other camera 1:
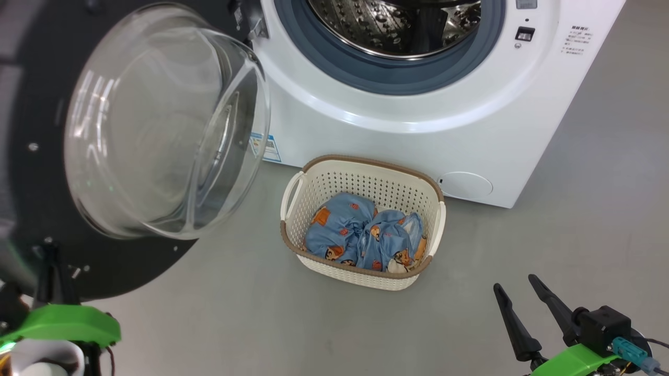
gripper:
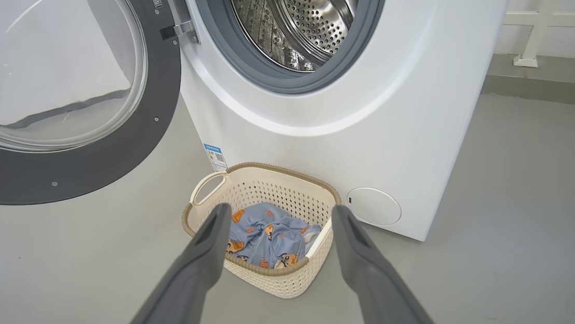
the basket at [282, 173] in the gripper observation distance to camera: 57 centimetres.
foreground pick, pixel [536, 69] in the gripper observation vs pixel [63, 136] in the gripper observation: Pixel [63, 136] in the gripper observation.
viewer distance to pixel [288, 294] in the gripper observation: 43 centimetres.
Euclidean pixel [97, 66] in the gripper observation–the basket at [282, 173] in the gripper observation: 39 centimetres.
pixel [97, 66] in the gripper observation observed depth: 39 centimetres.
